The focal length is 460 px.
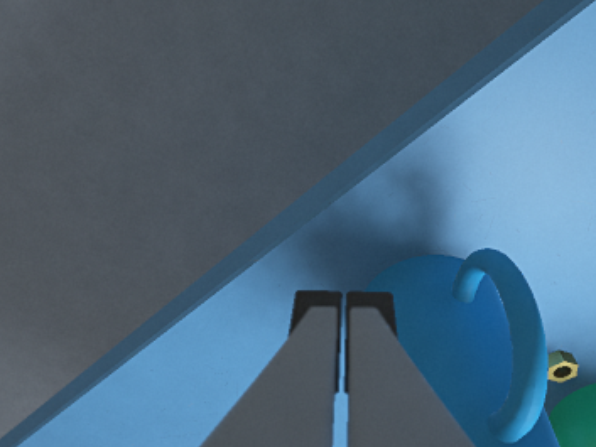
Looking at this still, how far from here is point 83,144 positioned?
1.129 metres

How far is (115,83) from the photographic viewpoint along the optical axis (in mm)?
1039

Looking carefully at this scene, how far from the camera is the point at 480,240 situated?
8.03 inches

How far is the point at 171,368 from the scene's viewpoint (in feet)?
0.895

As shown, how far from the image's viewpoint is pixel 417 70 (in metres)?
0.946

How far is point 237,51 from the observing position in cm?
97.1

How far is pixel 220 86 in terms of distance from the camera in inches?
40.03

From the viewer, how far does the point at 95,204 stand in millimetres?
1221

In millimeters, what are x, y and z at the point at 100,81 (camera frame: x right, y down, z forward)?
(-412, -300, 1041)

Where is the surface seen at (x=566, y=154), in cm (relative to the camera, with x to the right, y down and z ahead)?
(11.2, -2.9, 17.7)
